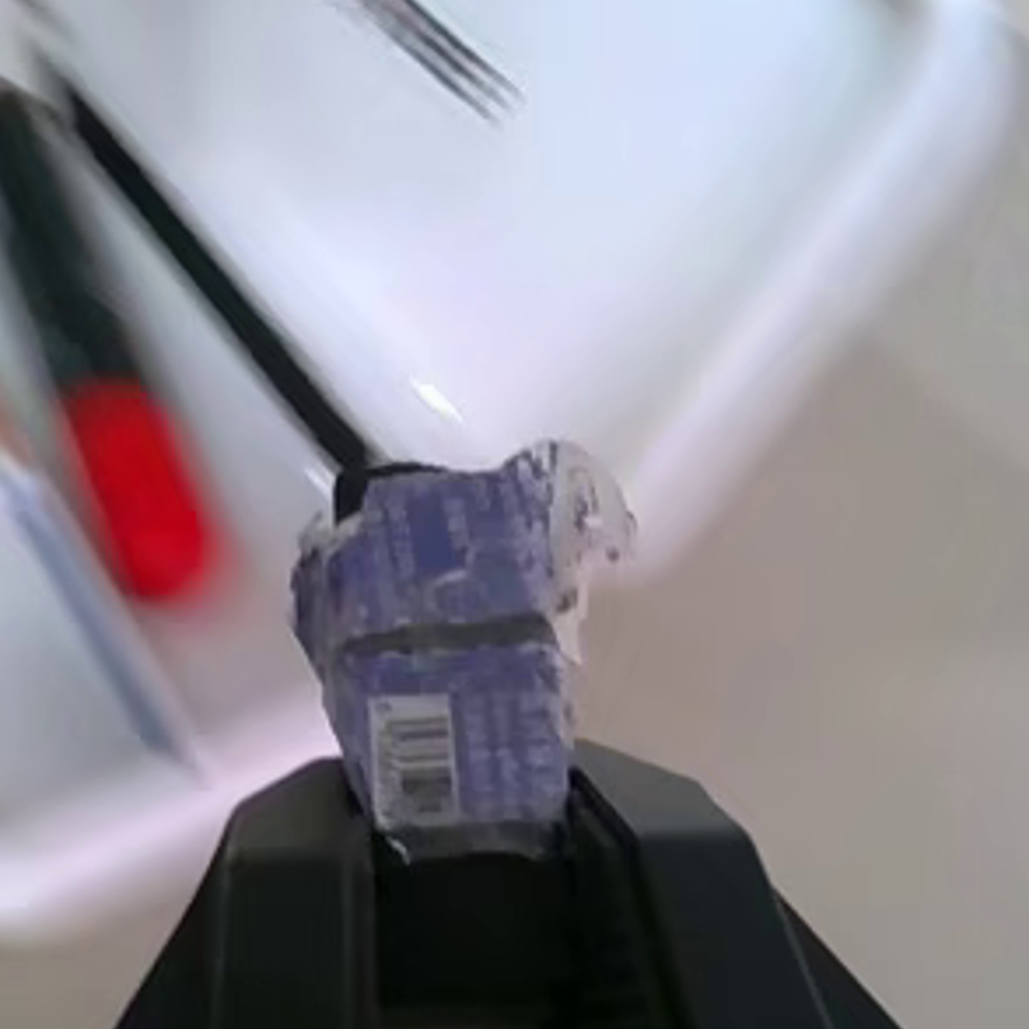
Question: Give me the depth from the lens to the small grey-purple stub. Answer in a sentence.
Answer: The small grey-purple stub has a depth from the camera of 8.5 cm.

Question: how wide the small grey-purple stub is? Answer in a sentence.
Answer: The real width of the small grey-purple stub is roughly 1.9 cm.

